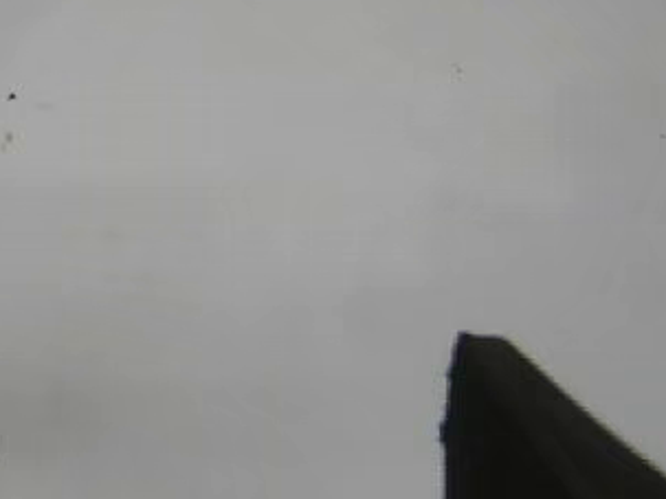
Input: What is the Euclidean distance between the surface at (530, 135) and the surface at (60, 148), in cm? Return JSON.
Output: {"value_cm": 17.4}
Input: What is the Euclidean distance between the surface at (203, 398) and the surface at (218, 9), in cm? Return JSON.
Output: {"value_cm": 16.8}
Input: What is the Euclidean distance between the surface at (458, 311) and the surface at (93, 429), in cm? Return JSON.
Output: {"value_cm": 12.6}
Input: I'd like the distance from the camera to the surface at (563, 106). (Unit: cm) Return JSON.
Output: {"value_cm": 43.5}
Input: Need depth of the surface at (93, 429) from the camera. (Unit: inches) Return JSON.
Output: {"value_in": 14.1}
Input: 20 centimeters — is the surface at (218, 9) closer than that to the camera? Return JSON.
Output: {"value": false}
